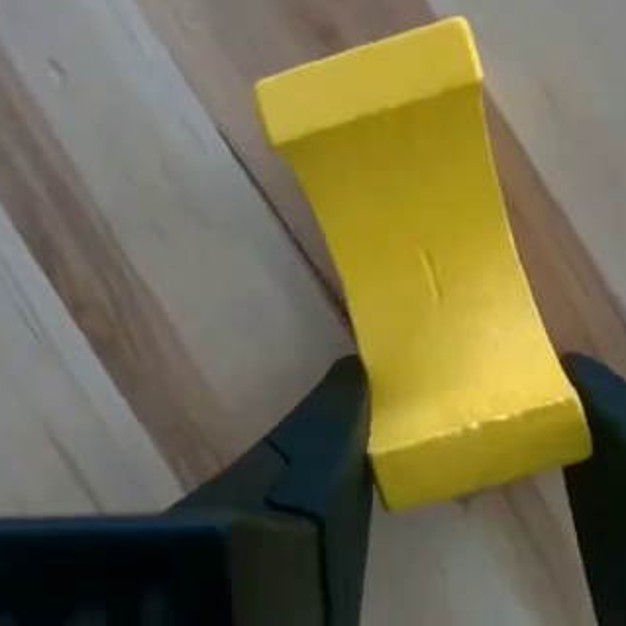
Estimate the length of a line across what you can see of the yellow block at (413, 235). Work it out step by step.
Actual size ~ 6.2 cm
Edge pixels: (357, 47), (488, 487)
Size in the image = sqrt((488 - 357)**2 + (487 - 47)**2) = 459 px
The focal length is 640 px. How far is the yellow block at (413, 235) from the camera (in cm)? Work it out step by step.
Distance = focal length * actual size / size in the image = 640 * 6.2 / 459 = 8.6 cm
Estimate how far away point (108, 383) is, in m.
0.12
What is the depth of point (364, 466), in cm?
8.8
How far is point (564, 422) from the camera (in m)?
0.09
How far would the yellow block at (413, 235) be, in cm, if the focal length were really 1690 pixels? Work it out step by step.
Distance = focal length * actual size / size in the image = 1690 * 6.2 / 459 = 22.8 cm
